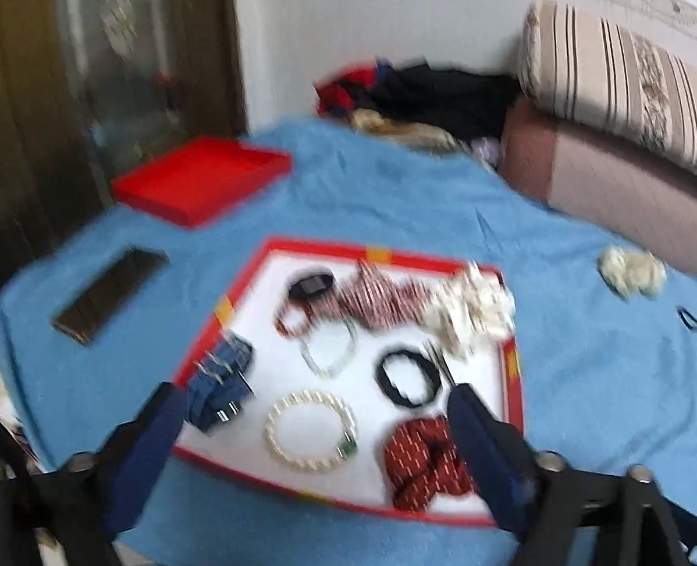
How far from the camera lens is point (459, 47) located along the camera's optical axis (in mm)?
744

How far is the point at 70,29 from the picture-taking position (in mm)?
478

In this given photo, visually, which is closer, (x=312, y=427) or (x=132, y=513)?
(x=132, y=513)

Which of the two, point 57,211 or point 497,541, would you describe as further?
point 57,211

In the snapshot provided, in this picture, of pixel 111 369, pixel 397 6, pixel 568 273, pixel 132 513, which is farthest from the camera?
pixel 397 6

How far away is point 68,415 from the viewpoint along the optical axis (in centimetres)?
23.6

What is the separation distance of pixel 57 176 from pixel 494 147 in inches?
39.28

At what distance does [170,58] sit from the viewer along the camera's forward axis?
30.49 inches

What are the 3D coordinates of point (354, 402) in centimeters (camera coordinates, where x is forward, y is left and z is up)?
(26.6, -0.5, -9.2)

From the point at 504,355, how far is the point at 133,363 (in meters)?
0.34

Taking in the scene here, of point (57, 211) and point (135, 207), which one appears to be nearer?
point (135, 207)

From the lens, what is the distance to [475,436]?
0.09m

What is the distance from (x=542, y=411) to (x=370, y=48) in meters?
0.98

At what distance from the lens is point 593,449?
0.23 meters

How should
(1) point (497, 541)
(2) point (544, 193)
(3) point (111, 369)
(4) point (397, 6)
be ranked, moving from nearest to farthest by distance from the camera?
(1) point (497, 541) → (3) point (111, 369) → (2) point (544, 193) → (4) point (397, 6)

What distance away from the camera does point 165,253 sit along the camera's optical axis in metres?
0.40

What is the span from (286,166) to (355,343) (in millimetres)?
390

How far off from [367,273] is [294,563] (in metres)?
0.25

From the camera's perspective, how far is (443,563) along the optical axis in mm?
172

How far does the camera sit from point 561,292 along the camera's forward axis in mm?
386

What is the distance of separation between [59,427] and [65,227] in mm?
688

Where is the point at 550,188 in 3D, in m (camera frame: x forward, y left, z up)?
(0.589, -0.388, 0.180)

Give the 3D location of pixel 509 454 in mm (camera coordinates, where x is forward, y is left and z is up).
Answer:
(74, -40, -41)
